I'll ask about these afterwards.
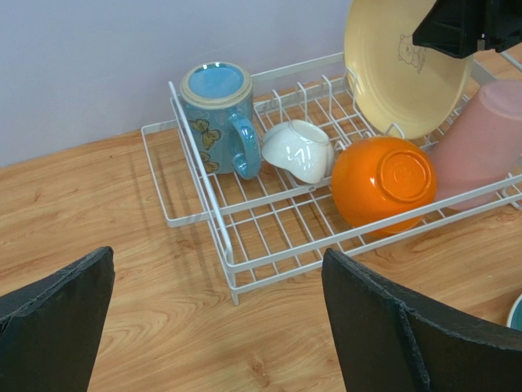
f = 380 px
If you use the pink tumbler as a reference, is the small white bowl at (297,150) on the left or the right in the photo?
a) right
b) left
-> b
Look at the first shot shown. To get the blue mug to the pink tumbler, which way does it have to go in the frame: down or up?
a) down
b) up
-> a
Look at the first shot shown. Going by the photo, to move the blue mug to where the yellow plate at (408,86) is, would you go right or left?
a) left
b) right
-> b
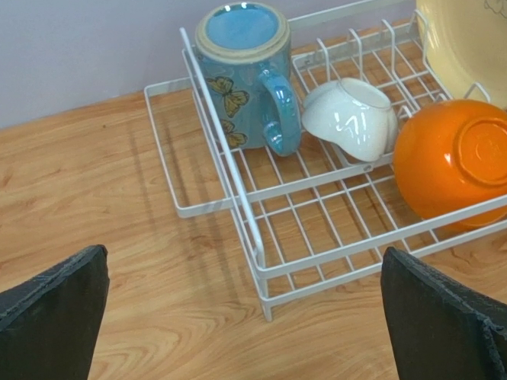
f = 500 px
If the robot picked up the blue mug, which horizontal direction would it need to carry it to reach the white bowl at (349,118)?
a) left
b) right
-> b
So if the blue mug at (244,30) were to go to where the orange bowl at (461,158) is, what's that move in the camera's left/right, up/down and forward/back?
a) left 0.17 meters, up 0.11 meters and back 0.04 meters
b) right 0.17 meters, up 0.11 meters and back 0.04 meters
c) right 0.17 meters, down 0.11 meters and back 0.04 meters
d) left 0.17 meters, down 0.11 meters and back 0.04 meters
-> c
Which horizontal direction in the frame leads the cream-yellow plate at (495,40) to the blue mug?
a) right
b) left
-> b
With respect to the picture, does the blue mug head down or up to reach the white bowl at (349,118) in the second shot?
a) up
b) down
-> b
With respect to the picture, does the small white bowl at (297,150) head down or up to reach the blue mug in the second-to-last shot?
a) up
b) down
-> a
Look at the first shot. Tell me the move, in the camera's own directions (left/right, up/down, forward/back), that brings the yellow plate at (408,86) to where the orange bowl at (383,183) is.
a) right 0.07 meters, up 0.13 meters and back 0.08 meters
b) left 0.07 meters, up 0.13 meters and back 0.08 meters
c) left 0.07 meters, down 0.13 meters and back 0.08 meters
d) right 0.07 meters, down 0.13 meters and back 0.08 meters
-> c
